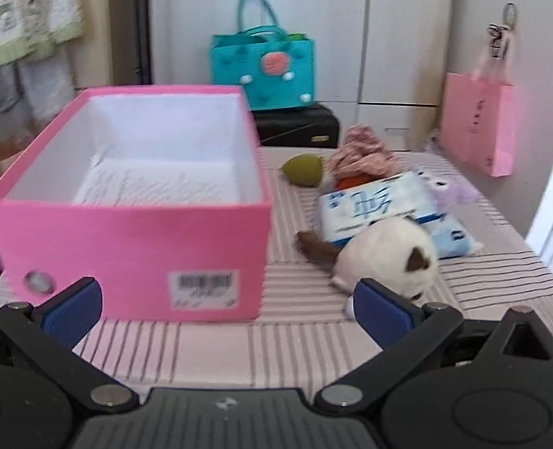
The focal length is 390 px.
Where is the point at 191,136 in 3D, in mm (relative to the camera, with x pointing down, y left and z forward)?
(-114, 109, 494)

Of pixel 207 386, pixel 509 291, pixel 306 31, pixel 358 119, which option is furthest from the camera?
pixel 358 119

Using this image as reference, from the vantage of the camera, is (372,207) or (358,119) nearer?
(372,207)

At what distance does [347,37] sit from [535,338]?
1279mm

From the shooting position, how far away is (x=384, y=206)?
391mm

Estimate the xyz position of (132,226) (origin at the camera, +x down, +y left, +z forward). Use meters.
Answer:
(0.002, 0.090, 0.237)

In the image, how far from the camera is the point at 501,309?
329 mm

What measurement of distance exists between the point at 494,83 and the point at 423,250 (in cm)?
91.2

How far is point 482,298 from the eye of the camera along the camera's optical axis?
0.343m

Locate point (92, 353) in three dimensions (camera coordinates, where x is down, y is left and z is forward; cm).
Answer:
(9.8, 13.1, 25.6)

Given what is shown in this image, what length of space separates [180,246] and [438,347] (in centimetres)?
19.7

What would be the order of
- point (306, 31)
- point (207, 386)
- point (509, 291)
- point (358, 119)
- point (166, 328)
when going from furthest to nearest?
point (358, 119) → point (306, 31) → point (509, 291) → point (166, 328) → point (207, 386)

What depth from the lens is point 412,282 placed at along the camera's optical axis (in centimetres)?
29.5

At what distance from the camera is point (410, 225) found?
0.311m

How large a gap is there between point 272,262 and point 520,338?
0.973 ft

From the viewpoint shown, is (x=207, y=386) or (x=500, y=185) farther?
(x=500, y=185)

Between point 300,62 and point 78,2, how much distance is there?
2.324 ft

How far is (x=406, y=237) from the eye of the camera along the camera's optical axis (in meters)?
0.299

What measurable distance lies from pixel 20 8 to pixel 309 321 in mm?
1024

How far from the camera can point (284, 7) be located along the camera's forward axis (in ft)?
3.560

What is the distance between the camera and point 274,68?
100.1 cm

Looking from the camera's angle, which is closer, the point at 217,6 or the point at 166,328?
the point at 166,328

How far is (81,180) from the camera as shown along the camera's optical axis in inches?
17.17
